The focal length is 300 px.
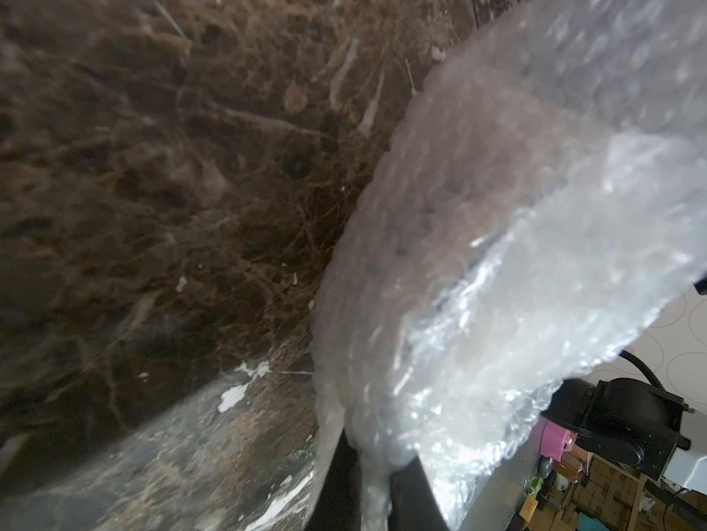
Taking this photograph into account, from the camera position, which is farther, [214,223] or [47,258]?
[214,223]

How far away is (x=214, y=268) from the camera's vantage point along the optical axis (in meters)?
0.09

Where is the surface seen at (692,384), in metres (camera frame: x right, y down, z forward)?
(0.657, 0.216, 0.528)

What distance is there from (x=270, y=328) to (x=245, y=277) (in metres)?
0.02

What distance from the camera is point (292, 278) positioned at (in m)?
0.11

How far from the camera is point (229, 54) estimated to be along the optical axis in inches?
3.19

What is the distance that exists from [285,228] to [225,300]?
0.03 metres

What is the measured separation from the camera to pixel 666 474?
275 millimetres

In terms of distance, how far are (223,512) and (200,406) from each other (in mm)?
49

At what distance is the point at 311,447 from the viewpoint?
0.14m

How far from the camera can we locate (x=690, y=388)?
533 mm

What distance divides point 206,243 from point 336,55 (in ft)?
0.23

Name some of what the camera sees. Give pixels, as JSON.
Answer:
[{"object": "bubble wrap", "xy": [503, 275]}]

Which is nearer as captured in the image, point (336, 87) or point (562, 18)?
point (562, 18)

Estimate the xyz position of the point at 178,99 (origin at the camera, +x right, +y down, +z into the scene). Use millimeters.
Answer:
(-43, -39, 77)

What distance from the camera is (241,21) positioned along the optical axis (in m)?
0.08

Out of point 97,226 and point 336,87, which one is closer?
point 97,226

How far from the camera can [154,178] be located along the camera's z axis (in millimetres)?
78
